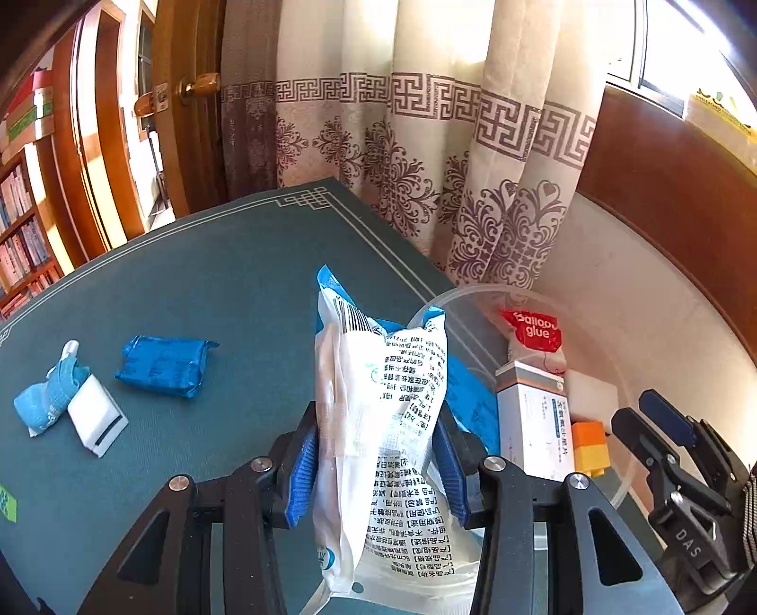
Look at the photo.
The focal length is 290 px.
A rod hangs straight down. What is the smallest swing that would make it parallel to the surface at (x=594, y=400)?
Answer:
around 84°
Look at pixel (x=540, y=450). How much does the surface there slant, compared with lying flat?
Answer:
around 19°
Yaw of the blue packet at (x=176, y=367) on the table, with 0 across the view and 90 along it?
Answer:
around 2°
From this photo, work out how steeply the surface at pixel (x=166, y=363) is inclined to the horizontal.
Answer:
around 4°
